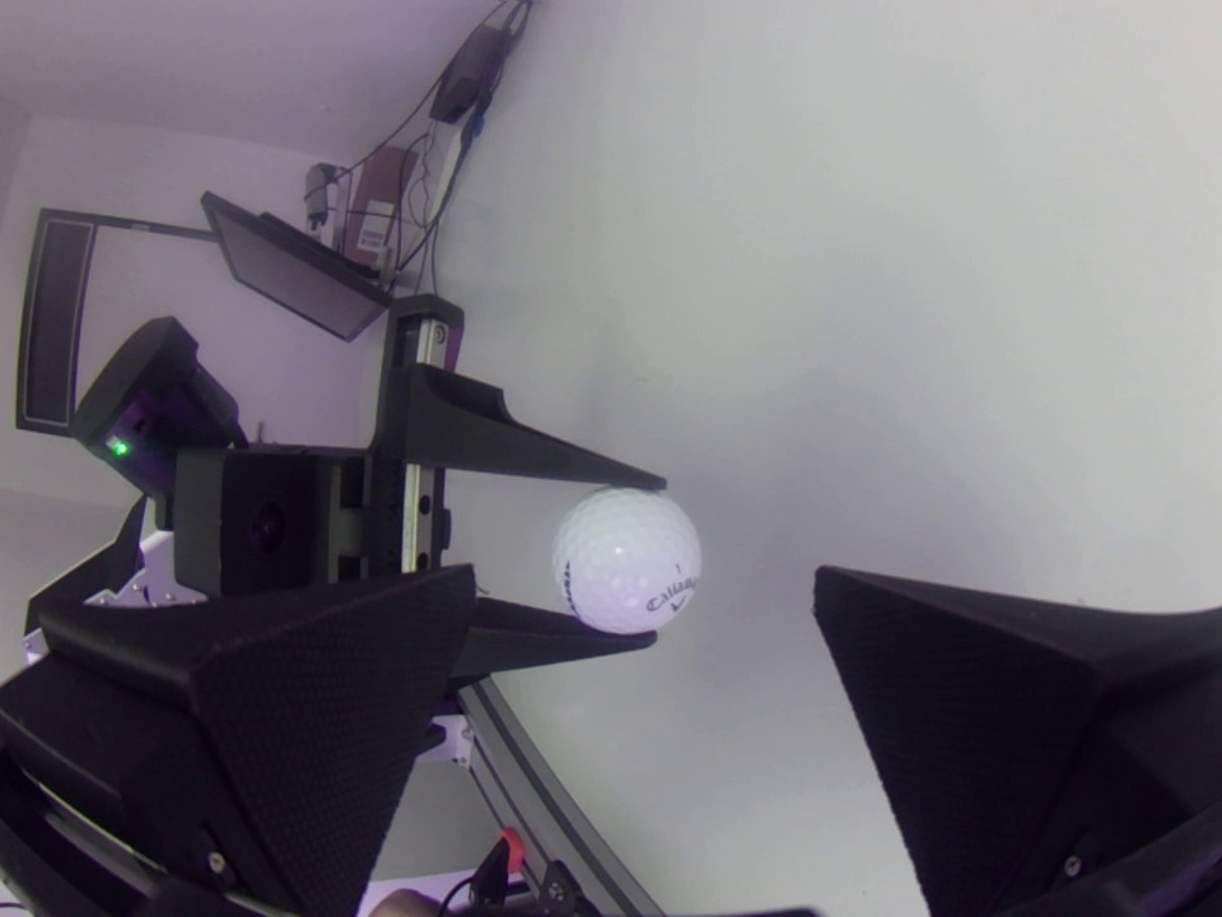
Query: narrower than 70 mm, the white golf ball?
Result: Yep
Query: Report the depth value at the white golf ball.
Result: Approximately 147 mm.
